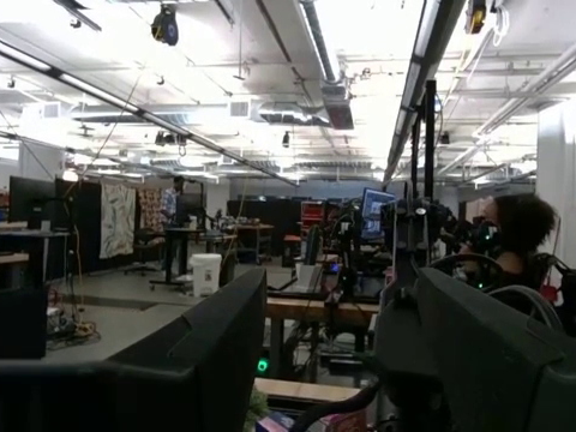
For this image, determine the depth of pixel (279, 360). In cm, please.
190.4 cm

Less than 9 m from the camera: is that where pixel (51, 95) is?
Yes

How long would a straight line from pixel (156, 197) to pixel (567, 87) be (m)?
5.477 m

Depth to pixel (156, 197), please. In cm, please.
591.4 cm

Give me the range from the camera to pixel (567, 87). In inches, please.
160.7 in

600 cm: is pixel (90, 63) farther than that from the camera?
No

